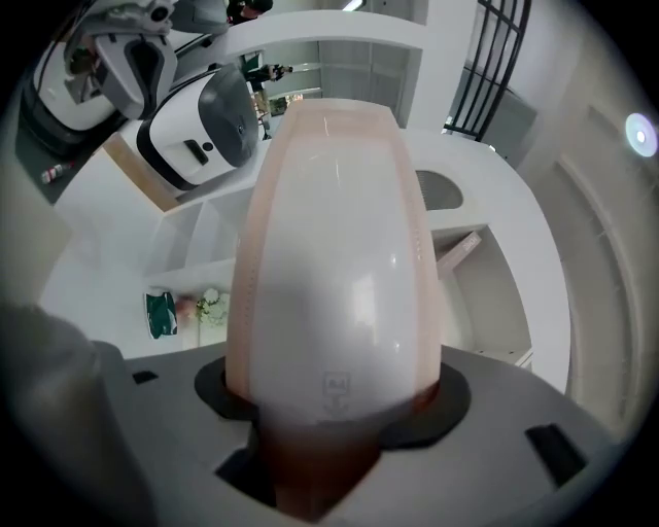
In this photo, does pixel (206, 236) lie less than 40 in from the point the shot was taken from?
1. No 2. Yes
2
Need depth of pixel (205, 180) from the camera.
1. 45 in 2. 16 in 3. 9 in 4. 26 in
4
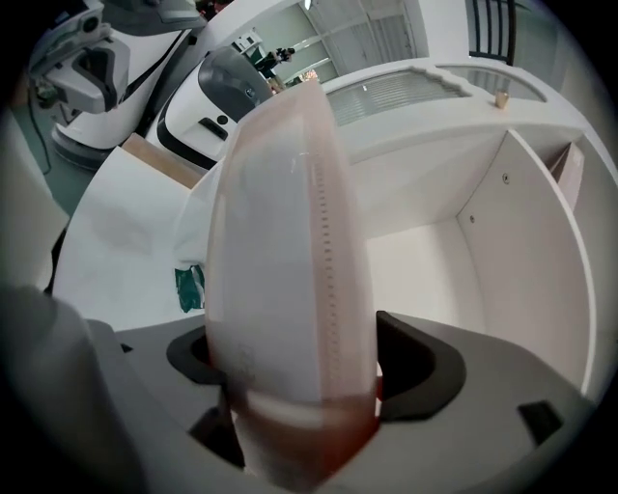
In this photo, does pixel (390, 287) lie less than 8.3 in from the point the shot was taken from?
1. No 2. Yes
1
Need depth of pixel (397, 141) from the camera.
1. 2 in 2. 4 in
2
